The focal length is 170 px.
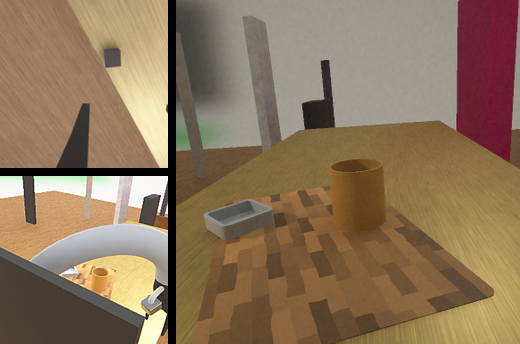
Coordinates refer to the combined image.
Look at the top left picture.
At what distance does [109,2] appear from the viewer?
0.247 metres

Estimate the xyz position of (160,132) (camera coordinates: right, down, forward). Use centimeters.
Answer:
(15.0, 9.4, 32.8)

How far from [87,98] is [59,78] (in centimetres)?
19.7

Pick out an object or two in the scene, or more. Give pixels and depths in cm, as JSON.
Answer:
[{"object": "block", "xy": [112, 57], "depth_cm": 25.3}]

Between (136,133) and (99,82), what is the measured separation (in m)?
0.431

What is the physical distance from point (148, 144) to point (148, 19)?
0.784 ft

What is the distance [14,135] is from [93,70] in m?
0.667

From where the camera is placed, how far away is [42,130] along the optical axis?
1.113 meters

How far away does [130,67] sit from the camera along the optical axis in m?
0.282

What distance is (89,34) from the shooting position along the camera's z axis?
10.47 inches

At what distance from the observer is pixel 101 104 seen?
3.346 feet

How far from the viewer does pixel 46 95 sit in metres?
1.016

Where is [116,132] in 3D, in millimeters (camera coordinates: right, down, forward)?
(209, 309, 1091)

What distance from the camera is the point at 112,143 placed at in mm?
1127

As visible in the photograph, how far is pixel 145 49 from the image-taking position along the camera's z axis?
0.884 ft
